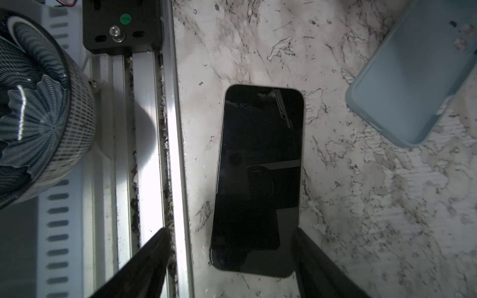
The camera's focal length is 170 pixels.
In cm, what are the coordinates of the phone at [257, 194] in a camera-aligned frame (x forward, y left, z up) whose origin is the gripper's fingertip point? (4.7, -2.3, 1.0)
